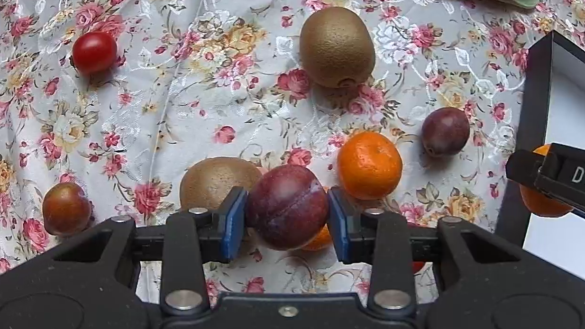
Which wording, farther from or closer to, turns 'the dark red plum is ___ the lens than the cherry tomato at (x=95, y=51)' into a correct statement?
Closer to.
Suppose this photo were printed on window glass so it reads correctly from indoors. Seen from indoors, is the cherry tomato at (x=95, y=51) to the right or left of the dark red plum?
Left.
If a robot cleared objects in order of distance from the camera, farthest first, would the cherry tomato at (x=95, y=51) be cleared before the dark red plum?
Yes.
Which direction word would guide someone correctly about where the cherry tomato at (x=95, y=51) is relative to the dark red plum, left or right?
Left.
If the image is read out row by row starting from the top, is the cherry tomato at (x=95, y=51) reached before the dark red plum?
Yes.
